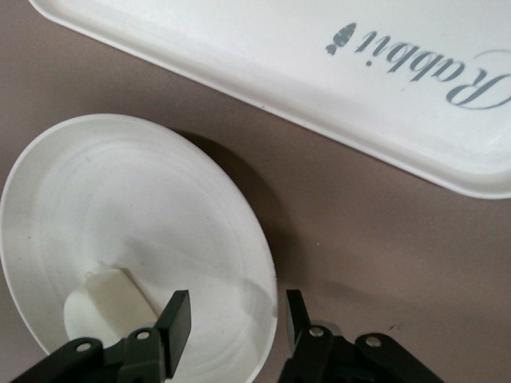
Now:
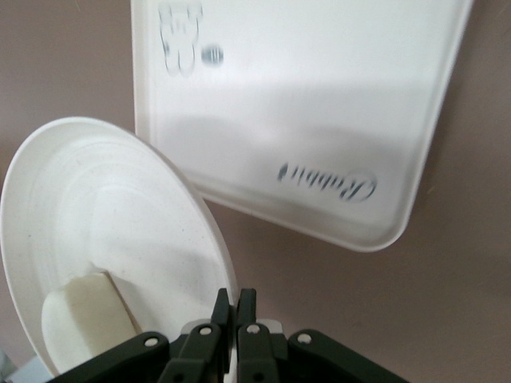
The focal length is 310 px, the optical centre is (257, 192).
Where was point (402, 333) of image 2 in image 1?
[475, 340]
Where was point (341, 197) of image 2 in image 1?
[450, 97]
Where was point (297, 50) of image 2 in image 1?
out of view
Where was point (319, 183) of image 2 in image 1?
[413, 67]
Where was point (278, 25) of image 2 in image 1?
out of view
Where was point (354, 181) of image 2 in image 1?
[485, 72]
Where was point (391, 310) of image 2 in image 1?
[468, 303]
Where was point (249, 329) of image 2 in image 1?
on the gripper
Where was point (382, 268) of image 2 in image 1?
[478, 233]
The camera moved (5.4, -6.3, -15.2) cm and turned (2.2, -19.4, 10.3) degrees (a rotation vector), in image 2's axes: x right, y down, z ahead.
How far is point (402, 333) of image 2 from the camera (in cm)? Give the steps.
Match in image 1: (475, 340)
Lens distortion: small
Corrected for the turn = (475, 340) rotated by (-2.2, 19.4, -10.3) degrees = (743, 351)
Disparity in x = 743 - 402 = 341 px
Pixels from centre = 743 - 257 = 486 px
Depth = (focal length * move right - pixels from centre * move ahead) / disparity = (310 * 5.4 - 486 * (-15.2)) / 341 = (1674 - (-7387.2)) / 341 = 9061.2 / 341 = 26.6 cm
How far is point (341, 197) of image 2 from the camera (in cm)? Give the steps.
Match in image 1: (450, 97)
Lens distortion: small
Corrected for the turn = (450, 97) rotated by (-2.2, 19.4, -10.3) degrees = (608, 26)
Disparity in x = 608 - 341 = 267 px
Pixels from centre = 608 - 257 = 351 px
Depth = (focal length * move right - pixels from centre * move ahead) / disparity = (310 * 5.4 - 351 * (-15.2)) / 267 = (1674 - (-5335.2)) / 267 = 7009.2 / 267 = 26.3 cm
